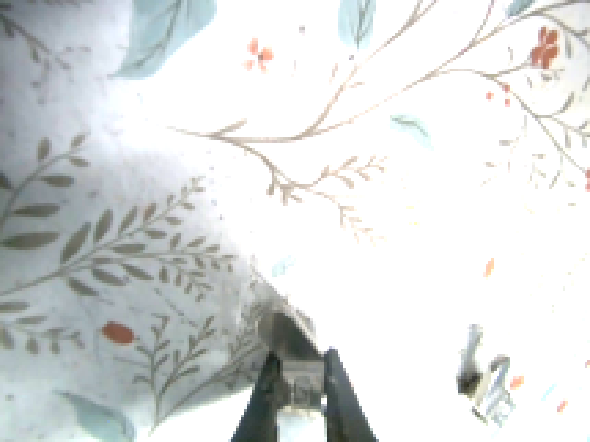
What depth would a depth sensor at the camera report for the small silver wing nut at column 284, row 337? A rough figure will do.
around 0.09 m

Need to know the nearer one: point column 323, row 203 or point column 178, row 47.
point column 178, row 47

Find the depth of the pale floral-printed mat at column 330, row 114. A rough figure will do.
around 0.09 m

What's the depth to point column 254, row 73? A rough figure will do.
around 0.08 m

